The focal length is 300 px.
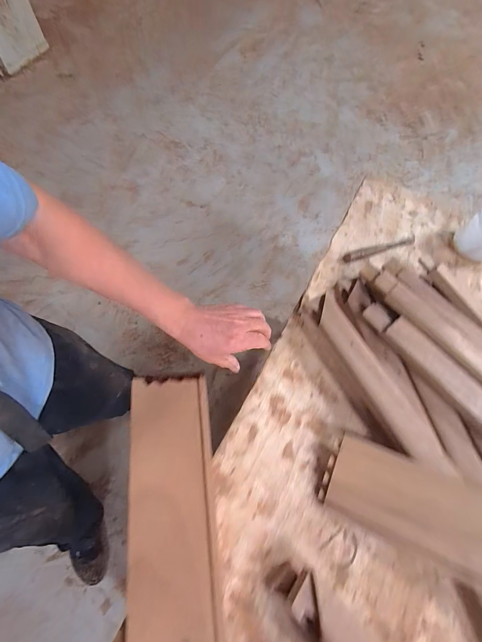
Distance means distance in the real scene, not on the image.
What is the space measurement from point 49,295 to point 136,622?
4.237 ft

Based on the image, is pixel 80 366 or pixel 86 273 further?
pixel 80 366

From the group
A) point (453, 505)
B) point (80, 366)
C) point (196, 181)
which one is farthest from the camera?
point (196, 181)

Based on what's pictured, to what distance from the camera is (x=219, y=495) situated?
45.9 centimetres

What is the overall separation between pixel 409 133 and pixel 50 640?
2.849 meters

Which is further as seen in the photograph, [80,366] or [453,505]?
[80,366]

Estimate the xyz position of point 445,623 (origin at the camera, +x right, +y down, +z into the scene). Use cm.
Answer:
(27.1, 39.6, 43.2)

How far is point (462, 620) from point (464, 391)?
0.297 m

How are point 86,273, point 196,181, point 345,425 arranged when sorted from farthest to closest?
point 196,181 → point 345,425 → point 86,273

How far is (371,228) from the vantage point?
67.2 cm

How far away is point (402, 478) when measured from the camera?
44.3cm

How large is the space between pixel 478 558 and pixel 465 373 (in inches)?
9.51

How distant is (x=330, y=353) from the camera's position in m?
0.558

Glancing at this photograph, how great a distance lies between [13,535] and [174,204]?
4.639ft

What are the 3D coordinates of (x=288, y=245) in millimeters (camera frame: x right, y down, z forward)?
(242, -408, 1528)

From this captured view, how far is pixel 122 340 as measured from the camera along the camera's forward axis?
1.268 m

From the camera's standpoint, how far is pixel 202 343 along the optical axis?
415mm

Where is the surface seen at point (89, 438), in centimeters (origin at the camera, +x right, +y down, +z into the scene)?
(-55.6, 41.5, 110.4)

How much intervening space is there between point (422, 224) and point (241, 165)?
1264mm

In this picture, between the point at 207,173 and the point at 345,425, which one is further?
the point at 207,173

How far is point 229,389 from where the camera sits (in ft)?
4.046

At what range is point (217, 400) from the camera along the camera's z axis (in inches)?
48.24

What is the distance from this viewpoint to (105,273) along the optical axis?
0.356 m
